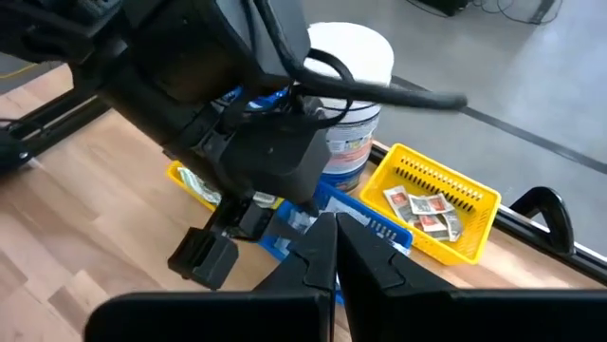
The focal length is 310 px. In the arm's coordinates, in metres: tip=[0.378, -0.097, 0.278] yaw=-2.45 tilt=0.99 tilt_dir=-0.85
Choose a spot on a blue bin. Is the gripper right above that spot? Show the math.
Blue bin: pixel (384, 227)
Spot straight below the gripper: (331, 340)
Offset right in the picture ~ 0.070 m
Offset up in the picture ~ 0.117 m
Picture right, in the arm's axes = (cos(yaw), sin(yaw)) = (cos(-2.45), sin(-2.45)) = (-0.770, -0.638)
Picture up, in the arm's axes = (-sin(yaw), cos(yaw)) = (0.638, -0.770)
Move = offset right * picture right + offset up * picture up = 0.070 * (-0.770, -0.638) + 0.117 * (0.638, -0.770) = (0.021, -0.135) m
New position = tip + move = (0.378, -0.097) + (0.021, -0.135) = (0.399, -0.232) m
Distance to move = sqrt(0.021**2 + (-0.135)**2) = 0.137 m
Lined up (within 0.02 m)? 0.137 >= 0.02, so no
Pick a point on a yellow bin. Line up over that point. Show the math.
Yellow bin: pixel (408, 169)
Spot straight below the gripper: (331, 340)
Offset right in the picture ~ 0.121 m
Offset up in the picture ~ 0.220 m
Picture right, in the arm's axes = (cos(yaw), sin(yaw)) = (cos(-2.45), sin(-2.45)) = (-0.770, -0.638)
Picture up, in the arm's axes = (-sin(yaw), cos(yaw)) = (0.638, -0.770)
Move = offset right * picture right + offset up * picture up = 0.121 * (-0.770, -0.638) + 0.220 * (0.638, -0.770) = (0.047, -0.247) m
New position = tip + move = (0.378, -0.097) + (0.047, -0.247) = (0.425, -0.344) m
Distance to move = sqrt(0.047**2 + (-0.247)**2) = 0.251 m
Lined up before moving (within 0.02 m)? 0.251 >= 0.02, so no
